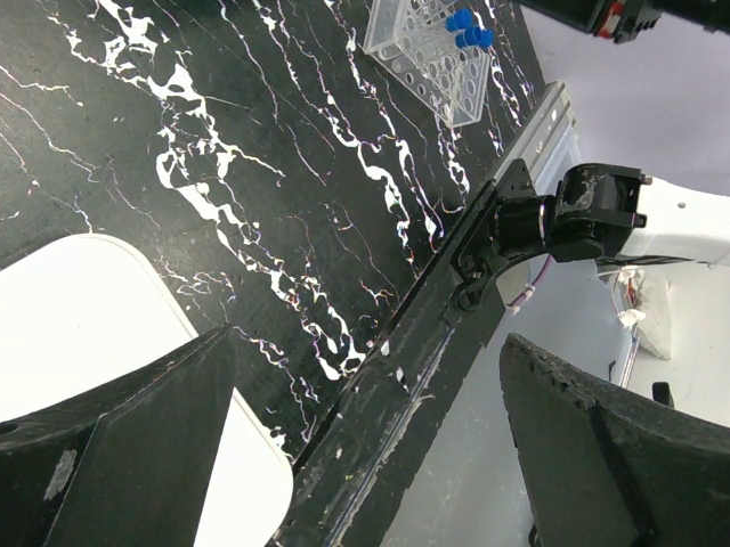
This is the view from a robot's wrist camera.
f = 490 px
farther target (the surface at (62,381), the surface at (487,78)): the surface at (487,78)
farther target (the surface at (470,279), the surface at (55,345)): the surface at (470,279)
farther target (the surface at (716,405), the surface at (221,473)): the surface at (716,405)
